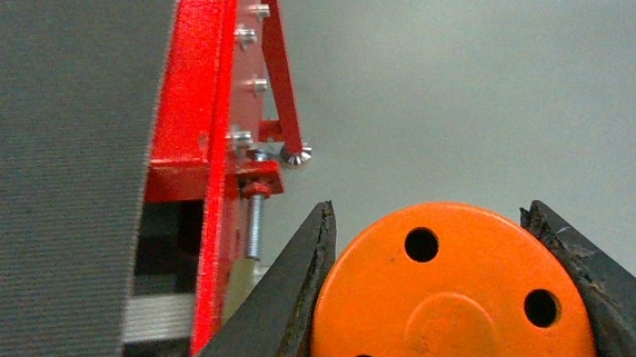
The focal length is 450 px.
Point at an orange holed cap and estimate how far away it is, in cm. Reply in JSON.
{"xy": [446, 303], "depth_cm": 7.3}
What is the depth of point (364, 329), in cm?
7.3
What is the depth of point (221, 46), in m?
0.281
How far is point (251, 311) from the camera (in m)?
0.069
